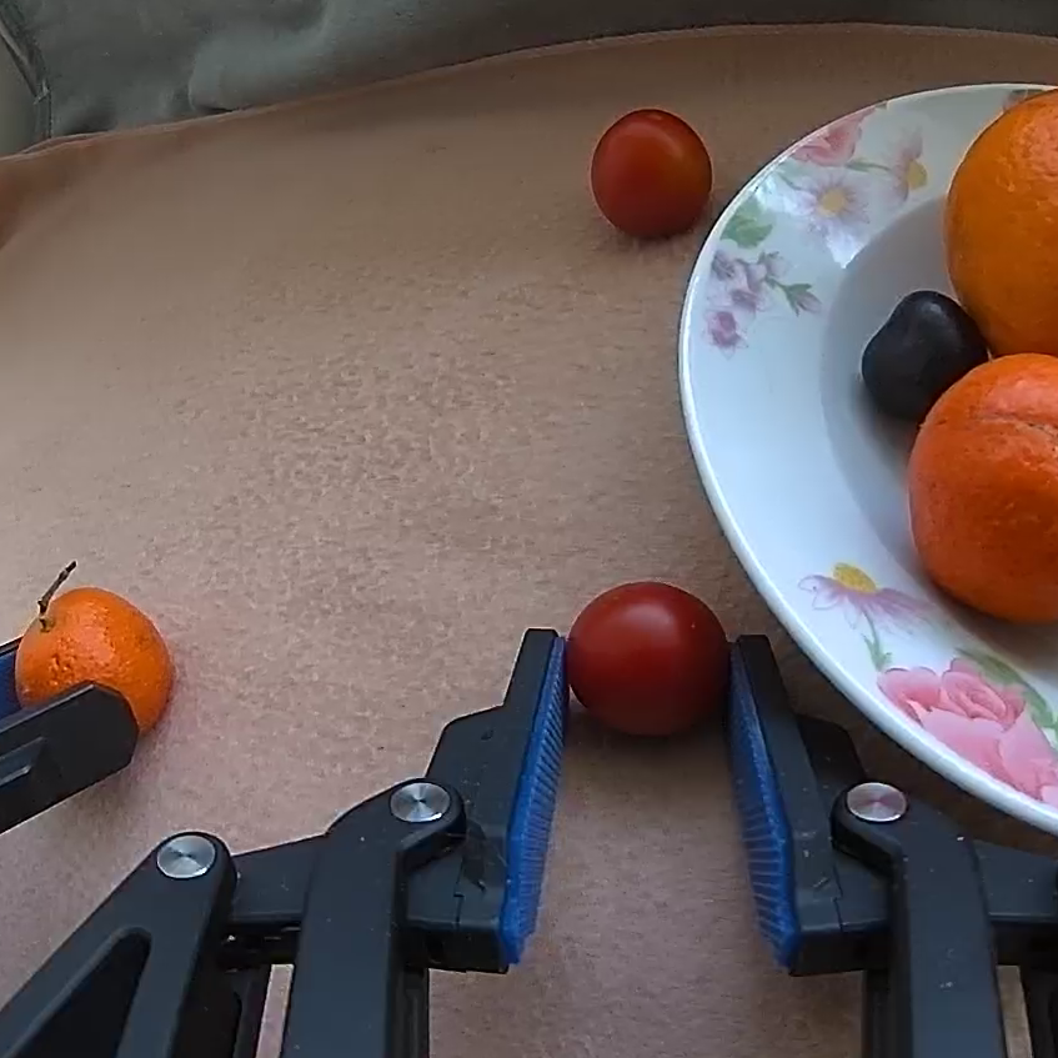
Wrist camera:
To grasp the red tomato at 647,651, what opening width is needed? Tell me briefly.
Just about 2.4 cm.
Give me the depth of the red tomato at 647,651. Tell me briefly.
Depth: 11.0 cm.
